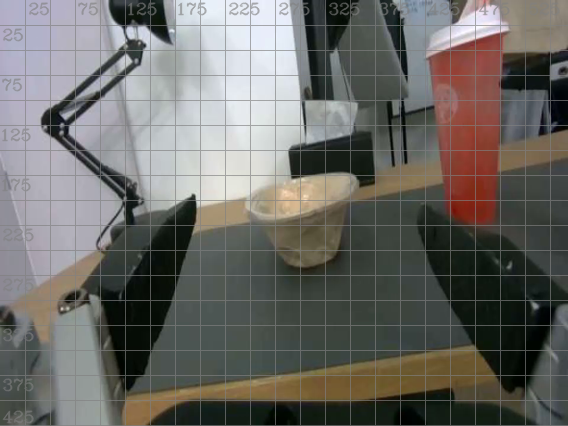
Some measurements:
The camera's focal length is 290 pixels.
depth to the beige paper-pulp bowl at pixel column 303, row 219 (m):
0.301
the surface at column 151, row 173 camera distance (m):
0.897
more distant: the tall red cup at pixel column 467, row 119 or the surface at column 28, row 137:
surface at column 28, row 137
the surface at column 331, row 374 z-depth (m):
0.222
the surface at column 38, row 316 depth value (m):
0.413
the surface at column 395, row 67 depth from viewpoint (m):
1.668
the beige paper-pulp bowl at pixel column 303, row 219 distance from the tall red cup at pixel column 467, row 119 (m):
0.223
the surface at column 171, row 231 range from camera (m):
0.104
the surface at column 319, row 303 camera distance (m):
0.298
